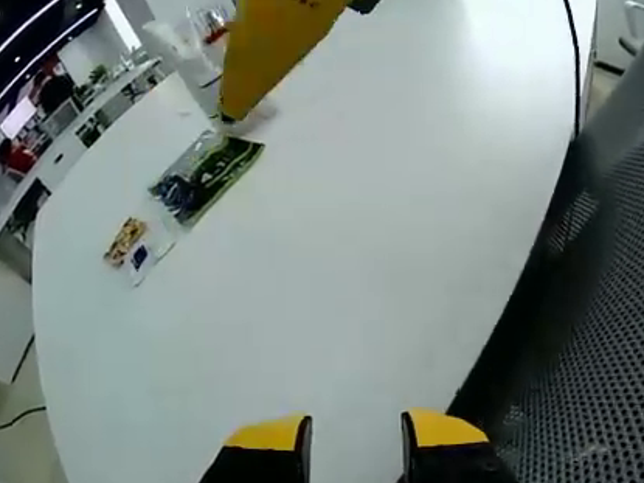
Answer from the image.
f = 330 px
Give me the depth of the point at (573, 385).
4.3 inches
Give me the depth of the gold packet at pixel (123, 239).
13.8 inches
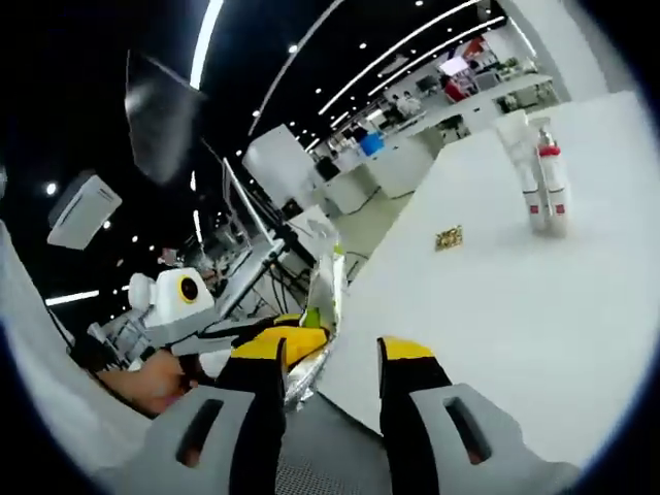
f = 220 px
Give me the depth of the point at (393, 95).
175.0 inches
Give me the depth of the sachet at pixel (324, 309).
5.7 inches
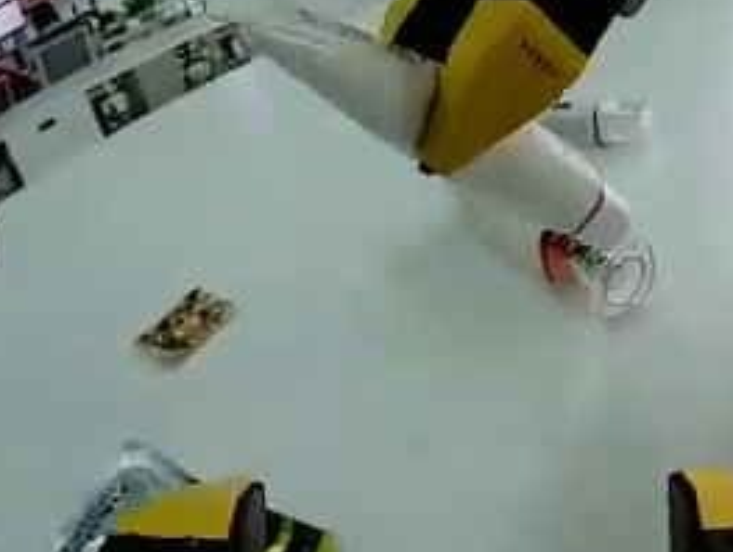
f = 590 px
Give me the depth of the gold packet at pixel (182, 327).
15.9 inches
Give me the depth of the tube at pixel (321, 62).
4.9 inches
